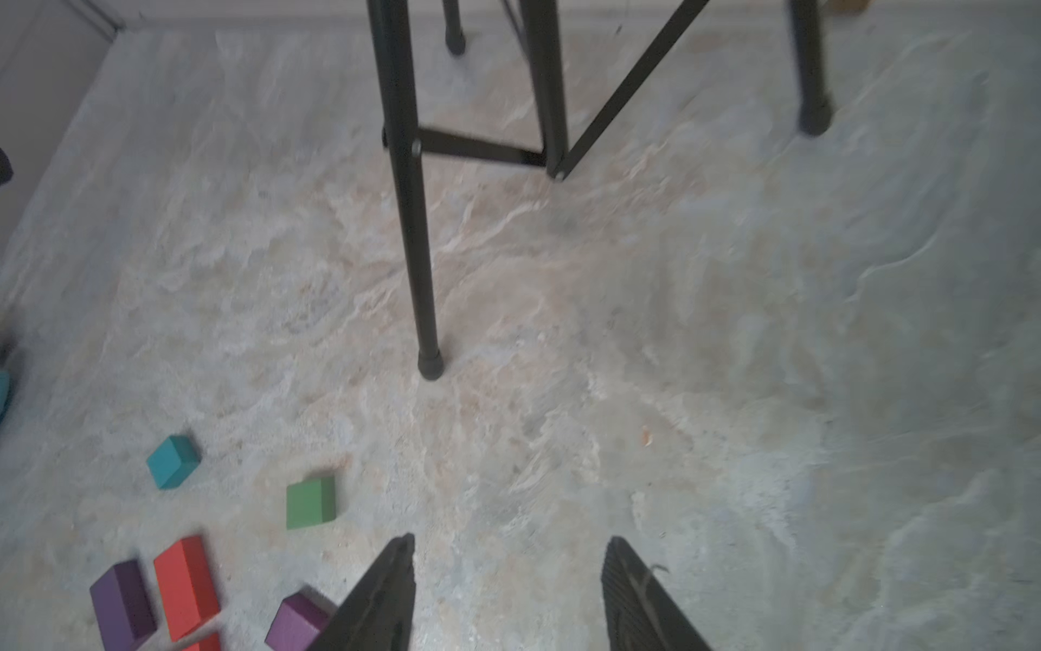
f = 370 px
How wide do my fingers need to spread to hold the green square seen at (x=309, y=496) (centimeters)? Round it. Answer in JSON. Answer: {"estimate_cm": 4}
